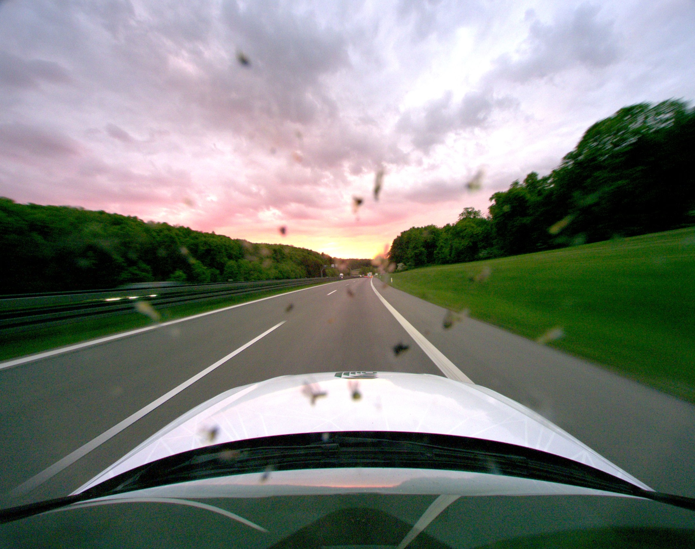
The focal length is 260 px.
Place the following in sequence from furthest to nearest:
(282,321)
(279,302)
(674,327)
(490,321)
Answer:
(279,302), (282,321), (490,321), (674,327)

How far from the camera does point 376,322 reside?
8367mm

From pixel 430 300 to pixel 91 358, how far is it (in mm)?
13402

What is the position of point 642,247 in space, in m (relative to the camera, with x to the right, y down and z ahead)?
(24.16, -2.13, 21.64)

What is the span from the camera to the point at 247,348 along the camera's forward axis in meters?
5.62

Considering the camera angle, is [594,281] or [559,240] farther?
[559,240]

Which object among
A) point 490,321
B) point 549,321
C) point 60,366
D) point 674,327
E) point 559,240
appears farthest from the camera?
point 559,240

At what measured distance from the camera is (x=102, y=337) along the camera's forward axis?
6.79 meters

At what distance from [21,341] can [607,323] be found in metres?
12.9

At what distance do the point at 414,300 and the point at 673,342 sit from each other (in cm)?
1124

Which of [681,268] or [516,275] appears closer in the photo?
[681,268]

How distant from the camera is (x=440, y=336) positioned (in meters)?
6.46

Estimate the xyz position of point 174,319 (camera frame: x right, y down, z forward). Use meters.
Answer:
(-6.49, 1.68, 9.49)

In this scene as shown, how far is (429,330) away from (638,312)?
15.1ft

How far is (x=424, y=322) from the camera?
8223mm

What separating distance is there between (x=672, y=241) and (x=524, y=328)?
26.2 meters

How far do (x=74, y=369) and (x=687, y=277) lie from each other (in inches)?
506

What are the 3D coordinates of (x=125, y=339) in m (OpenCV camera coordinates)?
(-5.80, 1.68, 6.66)

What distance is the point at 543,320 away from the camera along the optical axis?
258 inches

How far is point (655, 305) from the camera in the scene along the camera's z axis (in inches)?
233

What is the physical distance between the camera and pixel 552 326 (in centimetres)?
615

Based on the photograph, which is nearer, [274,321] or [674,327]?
[674,327]

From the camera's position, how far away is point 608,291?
732cm
